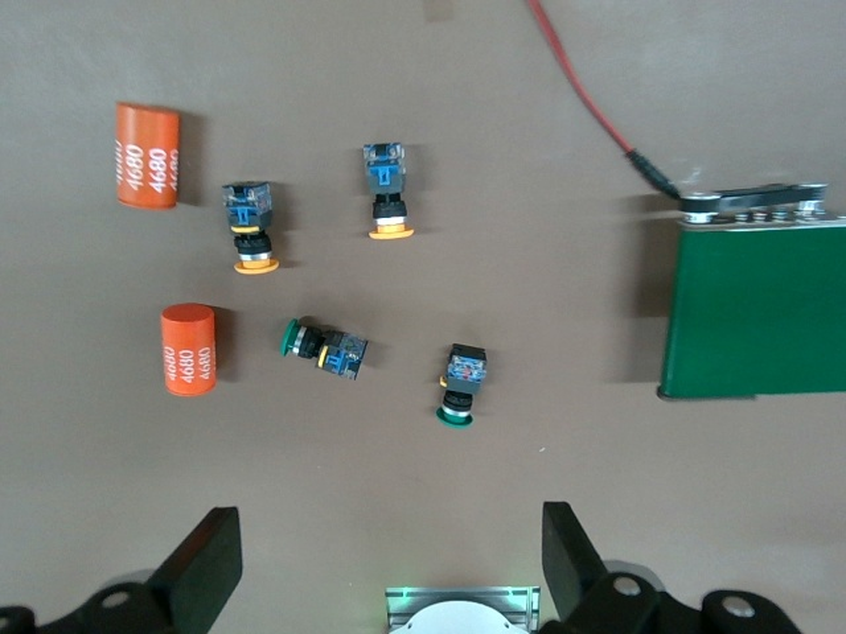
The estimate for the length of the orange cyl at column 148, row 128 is 3in.
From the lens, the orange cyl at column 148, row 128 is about 16in away.
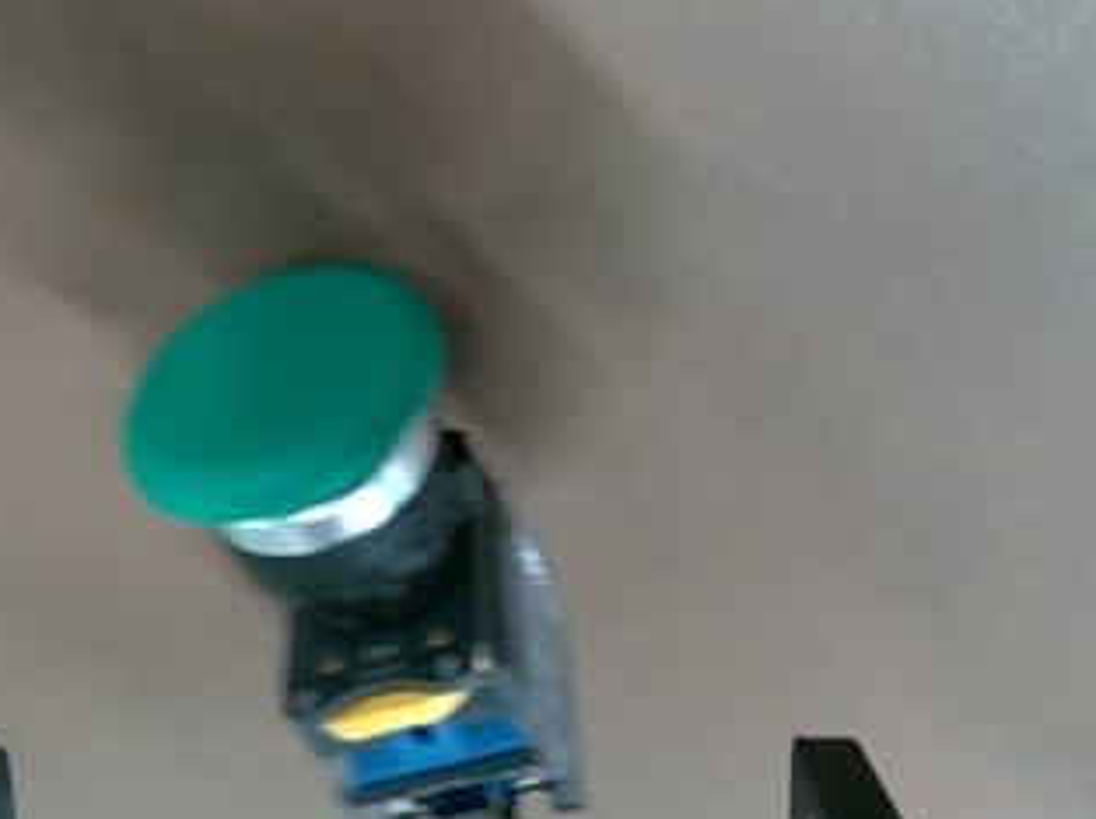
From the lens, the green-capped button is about 6in away.
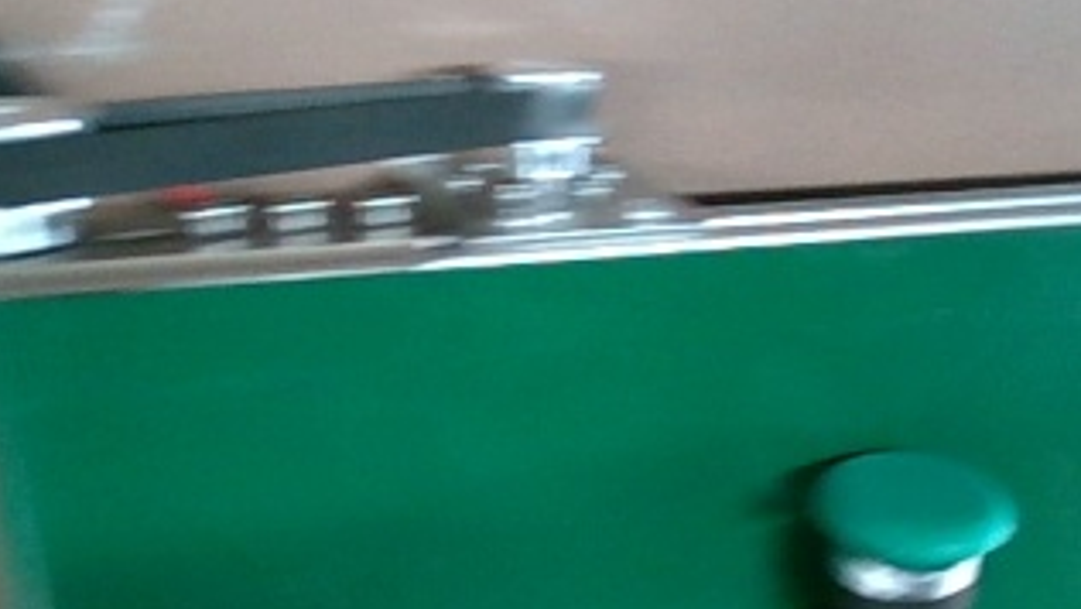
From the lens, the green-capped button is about 11in away.
